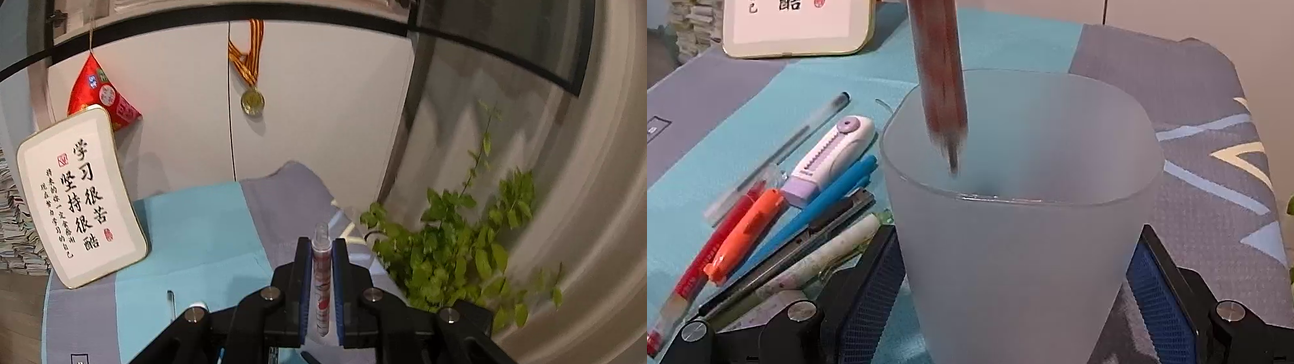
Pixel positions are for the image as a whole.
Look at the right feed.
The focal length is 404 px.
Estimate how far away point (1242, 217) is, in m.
0.200
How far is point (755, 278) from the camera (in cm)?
15.0
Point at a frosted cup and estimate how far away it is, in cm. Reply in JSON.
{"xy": [1026, 235], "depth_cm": 8.3}
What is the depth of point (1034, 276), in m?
0.089
